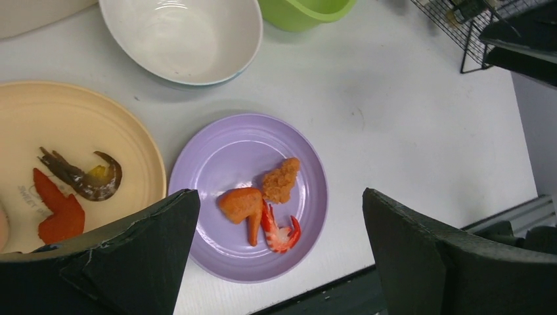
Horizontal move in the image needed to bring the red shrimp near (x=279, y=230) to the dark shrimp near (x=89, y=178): left.
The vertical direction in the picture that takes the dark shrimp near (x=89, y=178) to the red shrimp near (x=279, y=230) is down.
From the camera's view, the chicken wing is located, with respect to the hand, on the left.
